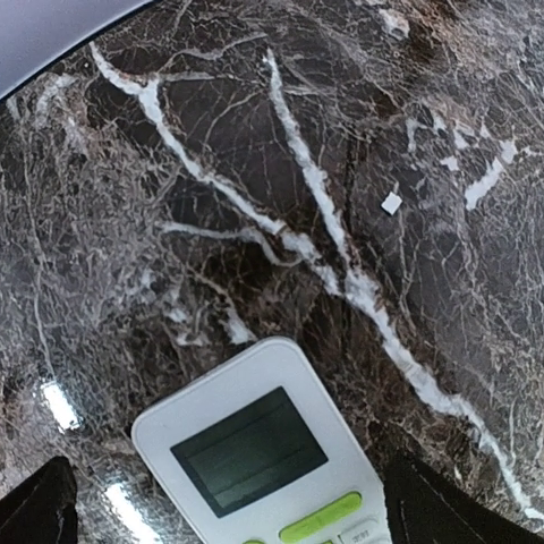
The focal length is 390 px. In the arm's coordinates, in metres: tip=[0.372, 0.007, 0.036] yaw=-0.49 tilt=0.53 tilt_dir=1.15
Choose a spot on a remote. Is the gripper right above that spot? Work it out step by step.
Remote: pixel (261, 448)
Going straight down, the gripper lands at: (234, 460)
Error right in the picture: about 0.008 m
Error up in the picture: about 0.004 m
Picture right, in the arm's axes = (cos(yaw), sin(yaw)) = (cos(-0.49), sin(-0.49)) = (0.882, -0.471)
Picture up, in the arm's axes = (-sin(yaw), cos(yaw)) = (0.471, 0.882)
Move = error right * picture right + error up * picture up = 0.008 * (0.882, -0.471) + 0.004 * (0.471, 0.882) = (0.009, 0.000) m
New position = tip + move = (0.372, 0.007) + (0.009, 0.000) = (0.381, 0.007) m
Length of the move = sqrt(0.009^2 + 0.000^2) = 0.009 m
Lined up (within 0.02 m)? 0.009 < 0.02, so yes
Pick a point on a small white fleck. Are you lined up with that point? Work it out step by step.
Small white fleck: pixel (391, 203)
Going straight down, the gripper lands at: (234, 460)
Error right in the picture: about 0.052 m
Error up in the picture: about 0.079 m
Picture right, in the arm's axes = (cos(yaw), sin(yaw)) = (cos(-0.49), sin(-0.49)) = (0.882, -0.471)
Picture up, in the arm's axes = (-sin(yaw), cos(yaw)) = (0.471, 0.882)
Move = error right * picture right + error up * picture up = 0.052 * (0.882, -0.471) + 0.079 * (0.471, 0.882) = (0.083, 0.045) m
New position = tip + move = (0.372, 0.007) + (0.083, 0.045) = (0.455, 0.052) m
Length of the move = sqrt(0.083^2 + 0.045^2) = 0.094 m
Lined up (within 0.02 m)? 0.094 >= 0.02, so no
